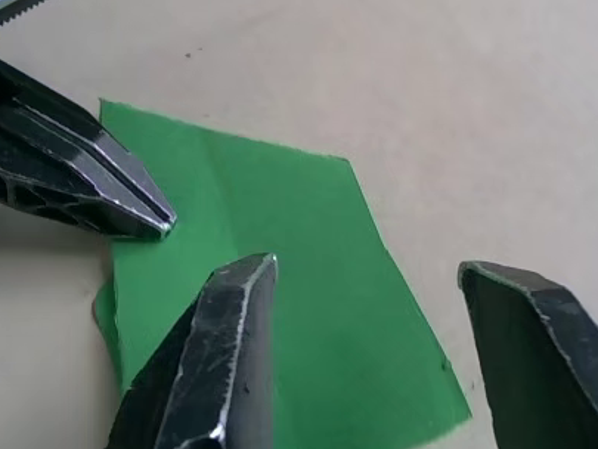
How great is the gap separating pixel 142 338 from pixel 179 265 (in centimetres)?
2.3

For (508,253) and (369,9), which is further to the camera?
(369,9)

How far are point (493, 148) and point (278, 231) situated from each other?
7.1 cm

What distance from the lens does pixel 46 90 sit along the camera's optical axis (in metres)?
0.172

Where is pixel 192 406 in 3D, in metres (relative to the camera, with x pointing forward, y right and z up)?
(0.063, -0.011, -0.019)

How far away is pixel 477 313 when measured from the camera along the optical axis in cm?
9.5

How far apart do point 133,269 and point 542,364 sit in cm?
12.3

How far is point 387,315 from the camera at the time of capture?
5.77 inches

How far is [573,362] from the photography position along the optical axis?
0.214 ft

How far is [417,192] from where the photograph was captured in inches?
6.67

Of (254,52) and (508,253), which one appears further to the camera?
(254,52)

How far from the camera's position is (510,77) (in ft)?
0.630

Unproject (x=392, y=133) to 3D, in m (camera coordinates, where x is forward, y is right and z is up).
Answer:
(0.184, 0.030, 0.029)

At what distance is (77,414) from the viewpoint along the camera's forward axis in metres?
0.147

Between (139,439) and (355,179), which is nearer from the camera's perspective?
(139,439)

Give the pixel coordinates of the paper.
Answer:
[301, 284]

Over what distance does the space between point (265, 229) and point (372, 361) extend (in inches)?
2.08

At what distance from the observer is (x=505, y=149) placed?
6.88 inches
